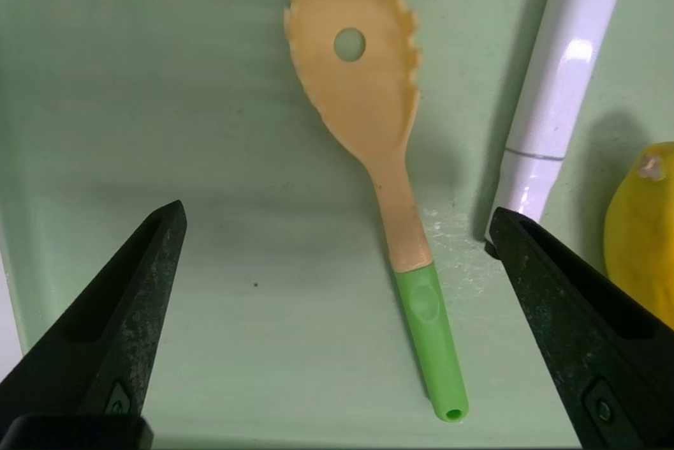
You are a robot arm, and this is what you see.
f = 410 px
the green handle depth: 14 cm
